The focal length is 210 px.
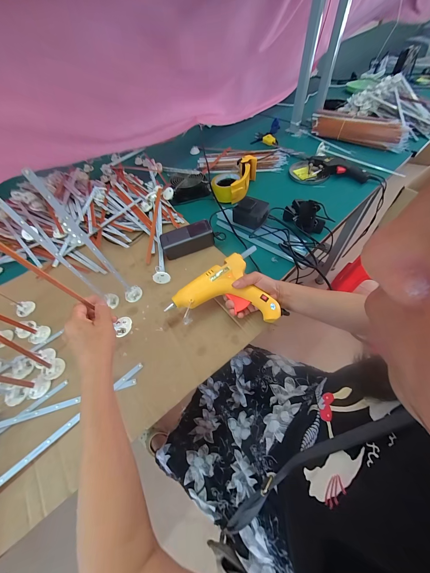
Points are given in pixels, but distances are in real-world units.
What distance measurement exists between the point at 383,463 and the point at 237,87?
1.390 metres

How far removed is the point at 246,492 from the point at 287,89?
1.824m

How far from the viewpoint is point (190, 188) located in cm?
68.8

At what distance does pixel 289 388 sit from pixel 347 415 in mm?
300

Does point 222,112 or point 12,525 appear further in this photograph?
point 222,112

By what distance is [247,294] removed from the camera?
0.407 meters

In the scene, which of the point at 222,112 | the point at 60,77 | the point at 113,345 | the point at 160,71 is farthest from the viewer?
the point at 222,112

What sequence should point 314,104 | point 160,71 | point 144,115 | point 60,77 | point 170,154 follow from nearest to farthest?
point 60,77
point 160,71
point 144,115
point 170,154
point 314,104

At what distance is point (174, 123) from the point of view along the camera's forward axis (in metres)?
0.915

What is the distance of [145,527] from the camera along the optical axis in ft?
0.670

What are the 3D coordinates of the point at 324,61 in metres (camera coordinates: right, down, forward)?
(0.568, -1.171, 1.097)

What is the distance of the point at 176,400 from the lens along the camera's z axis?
0.355 m

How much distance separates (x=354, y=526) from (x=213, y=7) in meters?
1.112

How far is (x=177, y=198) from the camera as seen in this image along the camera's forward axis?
0.693 m

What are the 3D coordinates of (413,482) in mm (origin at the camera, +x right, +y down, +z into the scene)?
(132, 131, 141)

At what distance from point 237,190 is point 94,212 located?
1.442 feet

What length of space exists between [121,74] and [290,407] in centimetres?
103.3

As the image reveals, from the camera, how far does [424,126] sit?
0.849m

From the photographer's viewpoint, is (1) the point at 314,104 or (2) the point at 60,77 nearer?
(2) the point at 60,77

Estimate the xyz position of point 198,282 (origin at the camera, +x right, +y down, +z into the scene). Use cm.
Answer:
(-3.2, -0.7, 41.6)

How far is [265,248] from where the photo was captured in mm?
554

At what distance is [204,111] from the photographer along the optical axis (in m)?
1.013

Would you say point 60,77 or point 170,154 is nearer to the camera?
point 60,77
